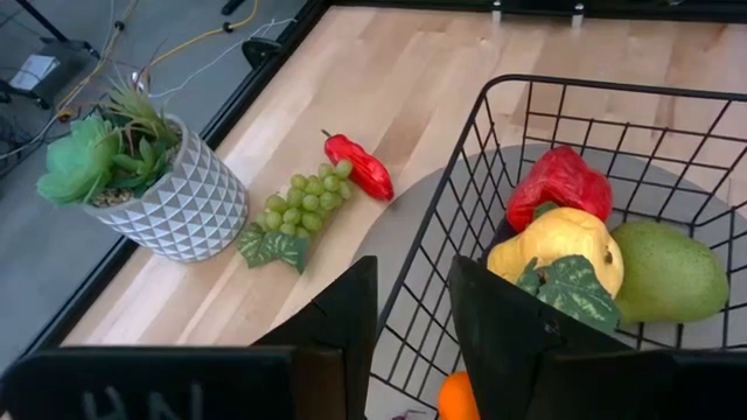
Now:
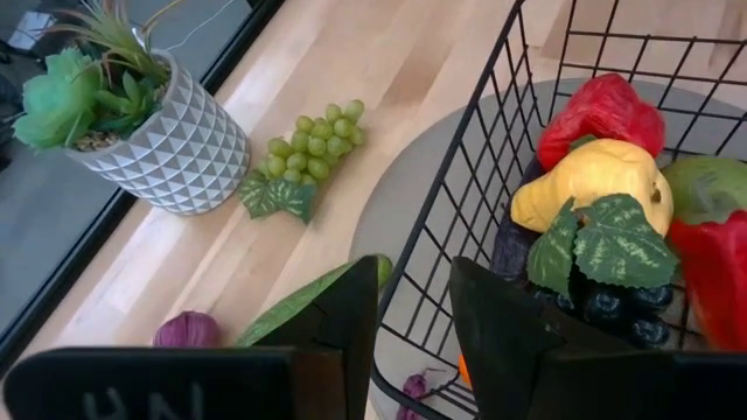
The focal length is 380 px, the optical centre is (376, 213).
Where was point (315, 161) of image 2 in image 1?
[309, 215]
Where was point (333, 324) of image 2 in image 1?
on the gripper
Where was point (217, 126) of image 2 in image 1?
[220, 182]
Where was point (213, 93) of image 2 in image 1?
[215, 148]
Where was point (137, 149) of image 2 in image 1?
[148, 206]
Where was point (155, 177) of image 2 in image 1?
[162, 229]
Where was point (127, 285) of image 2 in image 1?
[126, 329]
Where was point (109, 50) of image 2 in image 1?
[131, 121]
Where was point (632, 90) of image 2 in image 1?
[582, 162]
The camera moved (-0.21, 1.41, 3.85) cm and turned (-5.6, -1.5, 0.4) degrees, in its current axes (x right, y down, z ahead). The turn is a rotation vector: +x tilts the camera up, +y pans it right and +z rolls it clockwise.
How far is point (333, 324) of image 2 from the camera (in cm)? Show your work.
Match in image 1: it moves with the camera, so can't triangulate
Estimated depth ~ 6.6 cm
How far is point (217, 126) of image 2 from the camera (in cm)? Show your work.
Match in image 1: (220, 182)
Lens distortion: small
Without the rotation = (220, 182) rotated by (5.6, 1.5, -0.4) degrees = (229, 146)
Shift in y = 146 - 126 = 20 px
Pixels from centre = 146 - 213 = -67 px
Depth = (focal length * move down - pixels from centre * move ahead) / shift = (380 * 1.41 - (-67) * 3.85) / 20 = (535.8 - (-257.95)) / 20 = 793.75 / 20 = 39.7 cm
